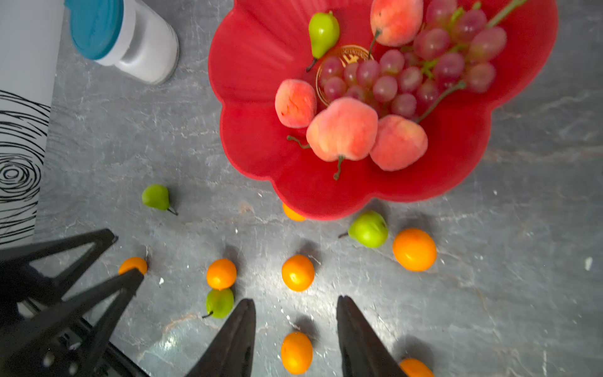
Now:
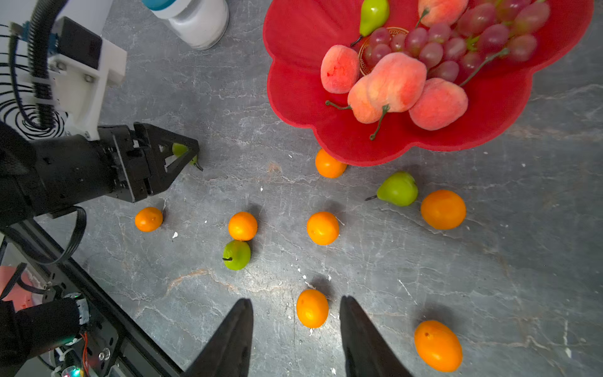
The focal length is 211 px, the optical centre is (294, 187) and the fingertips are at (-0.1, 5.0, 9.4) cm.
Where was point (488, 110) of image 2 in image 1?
[450, 147]
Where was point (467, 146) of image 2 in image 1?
[427, 195]
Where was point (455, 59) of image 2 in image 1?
[412, 91]
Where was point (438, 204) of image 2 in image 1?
[408, 247]
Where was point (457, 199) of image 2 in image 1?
[426, 239]
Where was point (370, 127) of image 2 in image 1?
[332, 167]
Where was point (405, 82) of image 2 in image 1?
[353, 138]
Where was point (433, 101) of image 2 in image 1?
[389, 147]
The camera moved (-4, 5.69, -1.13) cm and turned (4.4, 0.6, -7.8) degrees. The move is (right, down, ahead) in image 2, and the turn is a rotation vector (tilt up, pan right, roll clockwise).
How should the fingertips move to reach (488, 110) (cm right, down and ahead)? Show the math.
Same point in image 1: (450, 147)
Lens distortion: small
Without the rotation = (450, 147) rotated by (-4.4, -0.6, 7.8) degrees = (448, 185)
Disparity in y = 185 - 110 = 75 px
Pixels from centre = 185 - 187 = -2 px
Depth = (focal length · move down - pixels from centre · move ahead) / disparity = (211 · 5.69 - (-2) · (-1.13)) / 75 = (1200.59 - 2.26) / 75 = 1198.33 / 75 = 16.0 cm
Right of the camera ≈ 14.7 cm
Down from the camera ≈ -5.4 cm
From the fingertips = (right, down, depth) - fingertips = (14.7, -5.4, 16.0) - (-0.1, 5.0, 9.4) = (14.8, -10.4, 6.6) cm
Between the fingers? no
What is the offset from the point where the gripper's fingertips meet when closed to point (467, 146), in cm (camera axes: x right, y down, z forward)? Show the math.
Same point in image 1: (427, 195)
Lens distortion: small
Without the rotation = (427, 195) rotated by (-4.4, -0.6, 7.8) degrees = (422, 229)
Disparity in y = 229 - 146 = 83 px
Pixels from centre = 229 - 187 = 42 px
Depth = (focal length · move down - pixels from centre · move ahead) / disparity = (211 · 5.69 - 42 · (-1.13)) / 83 = (1200.59 - (-47.46)) / 83 = 1248.05 / 83 = 15.0 cm
Right of the camera ≈ 12.3 cm
Down from the camera ≈ -2.7 cm
From the fingertips = (right, down, depth) - fingertips = (12.3, -2.7, 15.0) - (-0.1, 5.0, 9.4) = (12.4, -7.7, 5.6) cm
Between the fingers? no
